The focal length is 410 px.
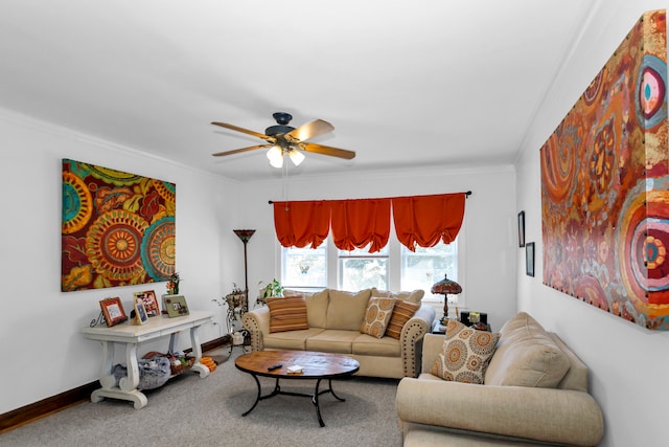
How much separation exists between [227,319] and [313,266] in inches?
60.3

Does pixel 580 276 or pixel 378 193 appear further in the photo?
pixel 378 193

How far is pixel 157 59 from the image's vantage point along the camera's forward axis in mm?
2471

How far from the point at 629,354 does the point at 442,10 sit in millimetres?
1707

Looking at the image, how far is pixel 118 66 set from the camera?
2568mm

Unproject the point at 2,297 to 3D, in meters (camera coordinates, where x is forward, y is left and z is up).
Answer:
(3.36, 2.73, -0.61)

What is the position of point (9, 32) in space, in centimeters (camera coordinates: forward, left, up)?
(219, 174, 102)

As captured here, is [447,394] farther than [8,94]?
No

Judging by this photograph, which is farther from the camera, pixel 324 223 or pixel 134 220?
pixel 324 223

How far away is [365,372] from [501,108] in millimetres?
2924

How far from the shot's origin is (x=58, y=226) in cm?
382

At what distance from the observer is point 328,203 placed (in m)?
6.21

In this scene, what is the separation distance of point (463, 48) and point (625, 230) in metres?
1.41

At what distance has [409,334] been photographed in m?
4.23

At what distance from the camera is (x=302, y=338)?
465cm

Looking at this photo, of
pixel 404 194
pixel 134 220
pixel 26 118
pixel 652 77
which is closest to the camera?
pixel 652 77

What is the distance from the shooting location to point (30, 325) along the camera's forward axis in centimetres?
355

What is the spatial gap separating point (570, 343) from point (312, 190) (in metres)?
4.50

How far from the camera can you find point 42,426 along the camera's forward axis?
132 inches

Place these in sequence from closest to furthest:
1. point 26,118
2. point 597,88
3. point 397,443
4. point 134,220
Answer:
point 597,88
point 397,443
point 26,118
point 134,220

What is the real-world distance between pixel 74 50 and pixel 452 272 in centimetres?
493

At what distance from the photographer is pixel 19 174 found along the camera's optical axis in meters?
3.53

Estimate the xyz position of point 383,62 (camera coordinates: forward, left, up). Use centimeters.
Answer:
(253, -30, 100)
